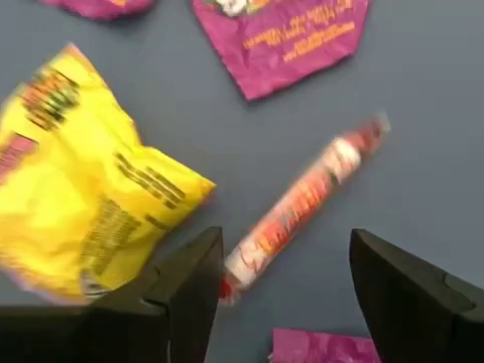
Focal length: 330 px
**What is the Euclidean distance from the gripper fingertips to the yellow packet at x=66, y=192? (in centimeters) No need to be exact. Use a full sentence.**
Distance from the claw tips to the yellow packet at x=66, y=192 is estimated at 7 cm.

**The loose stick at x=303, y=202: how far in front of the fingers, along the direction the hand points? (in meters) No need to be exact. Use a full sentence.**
Along the gripper's pointing direction, the loose stick at x=303, y=202 lies ahead of the fingertips by 0.01 m.

